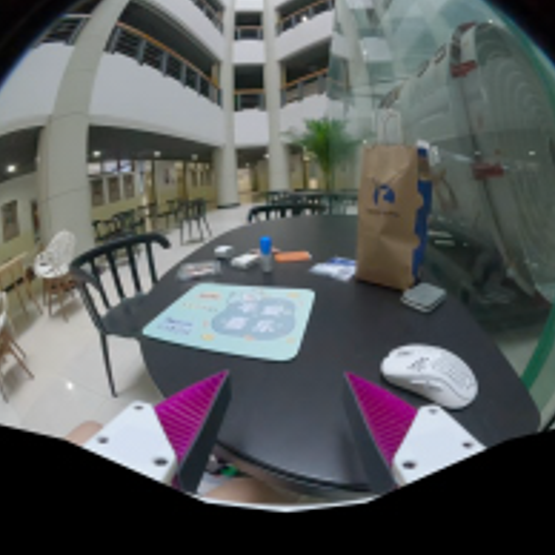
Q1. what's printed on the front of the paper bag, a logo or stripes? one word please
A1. logo

Q2. In this picture, how far from the camera is the dark round table at <287, 390>?
A2. 25.5 cm

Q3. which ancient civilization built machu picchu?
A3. the inca

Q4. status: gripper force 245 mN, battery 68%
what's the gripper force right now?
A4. 245 mN

Q5. Camera-wise, the brown paper bag at <390, 218> or the spot at pixel <321, 267>, which is closer?
A5. the brown paper bag at <390, 218>

Q6. Which is the more faraway one, the white computer mouse at <430, 376> or the spot at pixel <144, 135>?
A6. the spot at pixel <144, 135>

Q7. If I'm looking through this camera, how far away is the spot at pixel <190, 90>?
A7. 508.3 cm

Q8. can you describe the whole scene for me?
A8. a gripper with pink and black fingers is held over a dark round table with a mouse, a pale mat, a paper bag and some small items on it. around it is a big indoor atrium with chairs, a green plant and several floors of balconies above.

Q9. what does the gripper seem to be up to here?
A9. probably moving the mouse onto the mat

